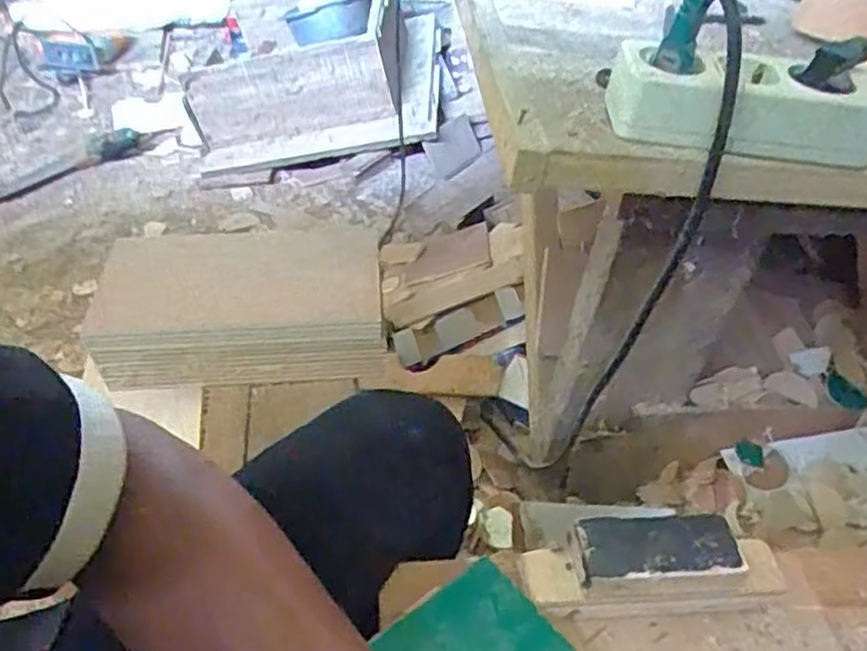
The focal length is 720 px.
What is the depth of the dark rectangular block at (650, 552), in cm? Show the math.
Endpoints: (578, 551), (736, 540)
Real size ≈ 8.2 cm
Size in the image = sqrt((736 - 578)^2 + (551 - 540)^2) = 158 px
Depth = focal length * real size / size in the image = 720 * 8.2 / 158 = 37.4 cm
